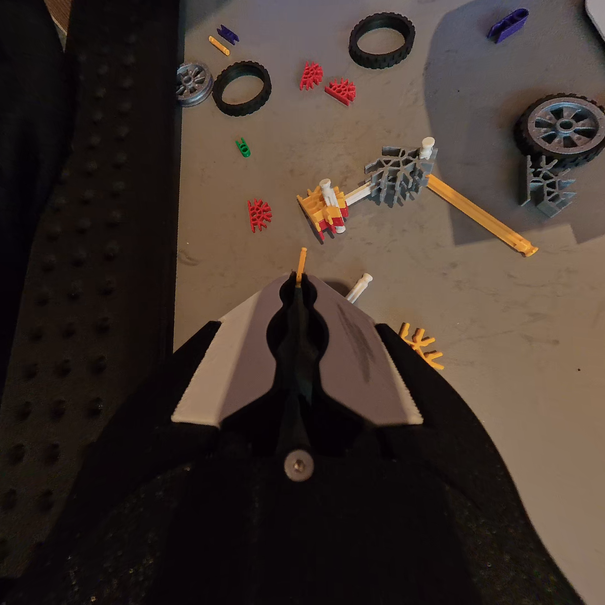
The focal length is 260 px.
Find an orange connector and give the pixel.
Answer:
[417, 345]

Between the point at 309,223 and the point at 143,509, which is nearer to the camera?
the point at 143,509

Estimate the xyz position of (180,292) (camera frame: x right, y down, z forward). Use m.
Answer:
(-0.080, -0.006, 0.168)

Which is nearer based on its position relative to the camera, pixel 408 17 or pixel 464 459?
pixel 464 459

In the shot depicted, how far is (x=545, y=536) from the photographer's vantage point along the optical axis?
11.2cm

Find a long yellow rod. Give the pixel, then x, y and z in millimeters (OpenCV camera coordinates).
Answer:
[481, 215], at (100, -49, 145)

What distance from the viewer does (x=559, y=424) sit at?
121mm

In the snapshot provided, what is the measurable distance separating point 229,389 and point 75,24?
33.5cm

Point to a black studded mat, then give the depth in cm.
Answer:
(95, 228), 16.1 cm

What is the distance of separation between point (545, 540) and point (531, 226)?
15.0 cm

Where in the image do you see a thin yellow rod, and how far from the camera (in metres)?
(301,259), 0.155 metres

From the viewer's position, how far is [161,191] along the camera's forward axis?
0.171 metres

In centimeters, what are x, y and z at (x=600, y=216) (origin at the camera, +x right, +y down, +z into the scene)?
(16.0, -4.6, 13.9)

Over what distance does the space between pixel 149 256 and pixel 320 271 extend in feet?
0.348

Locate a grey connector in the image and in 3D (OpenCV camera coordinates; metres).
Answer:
(546, 188), at (0.132, -0.062, 0.140)

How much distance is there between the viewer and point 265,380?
7.4 centimetres

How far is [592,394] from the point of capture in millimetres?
121

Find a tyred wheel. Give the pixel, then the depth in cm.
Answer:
[564,129], 15.1 cm

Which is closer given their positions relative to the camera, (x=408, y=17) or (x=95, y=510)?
(x=95, y=510)

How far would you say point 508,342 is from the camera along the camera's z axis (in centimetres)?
13.2

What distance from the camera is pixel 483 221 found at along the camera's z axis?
144mm

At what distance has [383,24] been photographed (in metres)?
0.190

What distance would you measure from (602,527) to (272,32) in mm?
363
